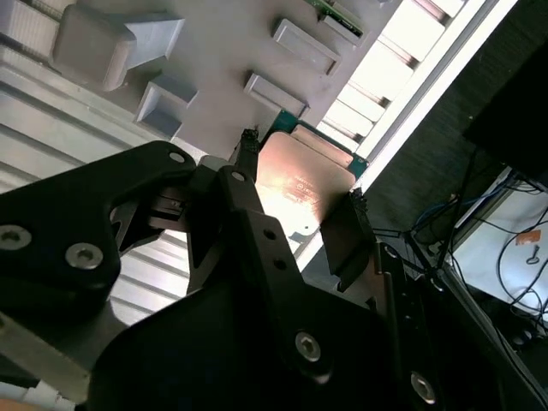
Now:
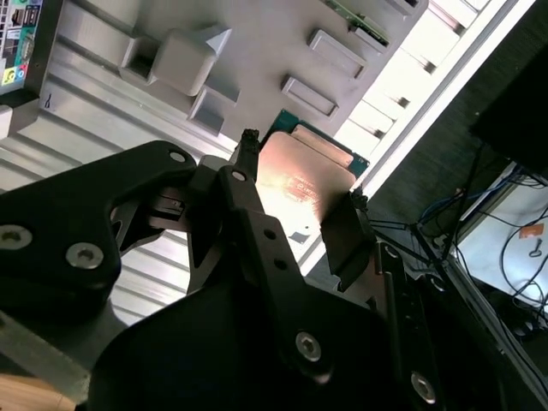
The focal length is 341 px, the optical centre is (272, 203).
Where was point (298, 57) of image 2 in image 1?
[262, 52]
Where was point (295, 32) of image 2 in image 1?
[258, 22]
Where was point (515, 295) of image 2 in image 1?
[513, 303]
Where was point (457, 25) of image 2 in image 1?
[442, 14]
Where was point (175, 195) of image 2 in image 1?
on the gripper
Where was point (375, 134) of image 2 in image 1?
[354, 137]
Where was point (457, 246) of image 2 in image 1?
[452, 254]
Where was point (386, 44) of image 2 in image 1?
[360, 34]
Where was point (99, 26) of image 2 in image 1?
[33, 17]
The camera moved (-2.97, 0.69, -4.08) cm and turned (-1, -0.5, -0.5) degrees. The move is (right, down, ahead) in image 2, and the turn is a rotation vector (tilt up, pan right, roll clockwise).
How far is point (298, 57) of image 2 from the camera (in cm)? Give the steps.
In image 1: (262, 52)
Lens distortion: small
Corrected for the turn = (262, 52) rotated by (1, 0.5, 0.5) degrees = (266, 45)
Disparity in x = 266 - 298 = -32 px
Pixels from centre = 266 - 272 = -6 px
Depth = (focal length × move right - pixels from centre × move ahead) / disparity = (341 × (-2.97) - (-6) × (-4.08)) / (-32) = (-1012.77 - 24.48) / (-32) = -1037.25 / (-32) = 32.4 cm
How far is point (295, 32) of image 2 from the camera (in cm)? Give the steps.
In image 1: (258, 22)
Lens distortion: small
Corrected for the turn = (258, 22) rotated by (1, 0.5, 0.5) degrees = (262, 14)
Disparity in x = 262 - 295 = -33 px
Pixels from centre = 262 - 272 = -10 px
Depth = (focal length × move right - pixels from centre × move ahead) / disparity = (341 × (-2.97) - (-10) × (-4.08)) / (-33) = (-1012.77 - 40.8) / (-33) = -1053.57 / (-33) = 31.9 cm
